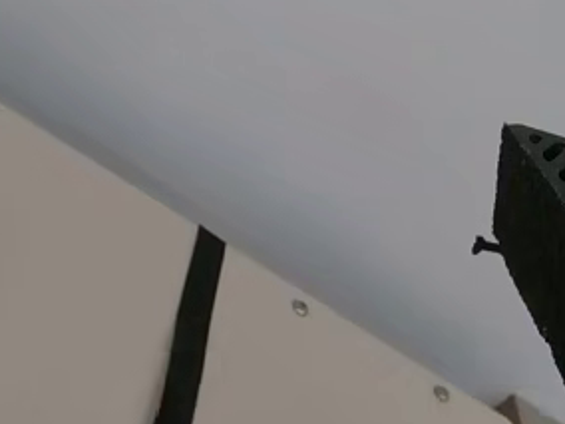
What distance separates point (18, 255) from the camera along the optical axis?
0.437m

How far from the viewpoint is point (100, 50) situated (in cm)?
54.5

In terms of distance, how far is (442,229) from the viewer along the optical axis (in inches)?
24.24

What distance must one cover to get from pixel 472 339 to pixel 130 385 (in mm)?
342

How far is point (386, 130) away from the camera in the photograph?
57.0cm

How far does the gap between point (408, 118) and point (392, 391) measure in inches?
7.81

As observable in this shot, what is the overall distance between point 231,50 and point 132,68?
73 mm

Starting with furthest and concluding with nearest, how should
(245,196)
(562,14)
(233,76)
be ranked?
(245,196)
(233,76)
(562,14)

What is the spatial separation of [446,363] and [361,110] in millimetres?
251

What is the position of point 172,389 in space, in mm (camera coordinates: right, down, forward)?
(-62, 98, 445)

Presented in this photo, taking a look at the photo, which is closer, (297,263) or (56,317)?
(56,317)

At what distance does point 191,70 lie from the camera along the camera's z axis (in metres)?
0.551

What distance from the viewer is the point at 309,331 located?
560 mm

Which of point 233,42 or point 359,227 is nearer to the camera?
point 233,42

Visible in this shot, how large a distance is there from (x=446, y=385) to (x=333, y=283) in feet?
0.393

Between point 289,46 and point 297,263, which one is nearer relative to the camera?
point 289,46

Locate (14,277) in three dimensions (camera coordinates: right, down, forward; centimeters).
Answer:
(-14.5, 3.5, 42.6)

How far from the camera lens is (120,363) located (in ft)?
1.425

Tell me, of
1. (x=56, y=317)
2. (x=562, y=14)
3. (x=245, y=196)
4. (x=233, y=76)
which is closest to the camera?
(x=56, y=317)

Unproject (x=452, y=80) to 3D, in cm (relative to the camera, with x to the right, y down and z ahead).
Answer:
(11.9, -9.2, 54.3)

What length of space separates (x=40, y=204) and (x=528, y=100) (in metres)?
0.335

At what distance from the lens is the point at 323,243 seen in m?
0.624

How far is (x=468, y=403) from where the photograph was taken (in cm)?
63.2
